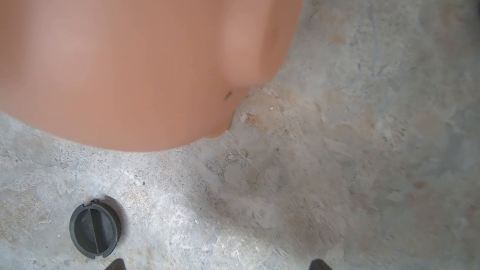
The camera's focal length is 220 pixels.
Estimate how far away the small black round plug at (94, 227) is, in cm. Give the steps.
Physical size ≈ 3.4 cm
Endpoints: (92, 201), (98, 256)
Size in pixels = √((98 − 92)² + (256 − 201)²) = 55 px
Depth = focal length × physical size / size in pixels = 220 × 3.4 / 55 = 13.6 cm
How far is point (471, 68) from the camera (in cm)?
10.8
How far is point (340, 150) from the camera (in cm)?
12.1
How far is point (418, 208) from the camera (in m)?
0.12
